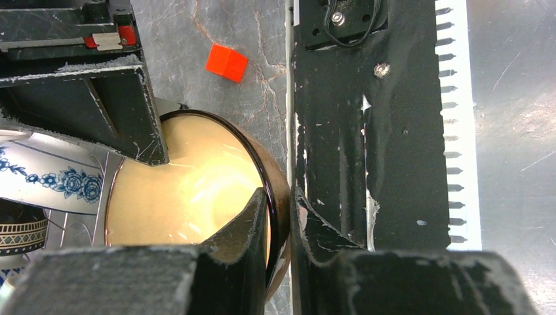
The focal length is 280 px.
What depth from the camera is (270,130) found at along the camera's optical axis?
0.833ft

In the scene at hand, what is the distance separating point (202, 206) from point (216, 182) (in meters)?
0.022

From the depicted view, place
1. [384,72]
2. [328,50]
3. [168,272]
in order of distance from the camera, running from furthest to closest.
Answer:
[328,50] > [384,72] > [168,272]

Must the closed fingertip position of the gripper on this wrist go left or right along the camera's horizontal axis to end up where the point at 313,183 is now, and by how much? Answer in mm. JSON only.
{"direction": "right", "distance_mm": 27}

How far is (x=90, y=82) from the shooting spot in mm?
130

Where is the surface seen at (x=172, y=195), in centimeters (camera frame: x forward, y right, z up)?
(20.3, -7.9, -2.6)

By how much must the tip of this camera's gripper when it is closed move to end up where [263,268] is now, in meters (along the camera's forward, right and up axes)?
(-0.053, -0.005, -0.019)

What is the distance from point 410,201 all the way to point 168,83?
0.281m

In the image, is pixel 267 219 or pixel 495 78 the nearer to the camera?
pixel 267 219

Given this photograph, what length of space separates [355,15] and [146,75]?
16.2cm

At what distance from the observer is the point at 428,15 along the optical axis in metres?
0.194

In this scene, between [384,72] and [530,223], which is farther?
[384,72]

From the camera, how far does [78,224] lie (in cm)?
31.4

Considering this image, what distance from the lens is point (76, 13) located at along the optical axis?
10.0 centimetres

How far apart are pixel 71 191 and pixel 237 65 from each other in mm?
184

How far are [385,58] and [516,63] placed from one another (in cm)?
7.7

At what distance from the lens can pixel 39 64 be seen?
11.1cm

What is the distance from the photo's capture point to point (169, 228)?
7.98 inches

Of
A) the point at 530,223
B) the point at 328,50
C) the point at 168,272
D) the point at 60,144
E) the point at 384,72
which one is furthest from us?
the point at 60,144

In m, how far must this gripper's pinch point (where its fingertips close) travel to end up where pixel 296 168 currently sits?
0.091

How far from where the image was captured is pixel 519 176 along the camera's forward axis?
0.543ft

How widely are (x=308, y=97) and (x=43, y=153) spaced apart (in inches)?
9.14

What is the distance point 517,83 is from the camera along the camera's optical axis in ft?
0.554

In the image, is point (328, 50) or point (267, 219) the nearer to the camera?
point (267, 219)

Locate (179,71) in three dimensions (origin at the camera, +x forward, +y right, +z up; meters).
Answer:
(0.318, -0.116, 0.098)

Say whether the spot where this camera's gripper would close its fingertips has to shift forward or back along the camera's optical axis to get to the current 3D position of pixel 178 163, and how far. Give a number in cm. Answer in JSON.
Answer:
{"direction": "forward", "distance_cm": 4.6}

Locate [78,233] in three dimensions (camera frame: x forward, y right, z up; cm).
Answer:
(31.2, -22.7, -8.4)
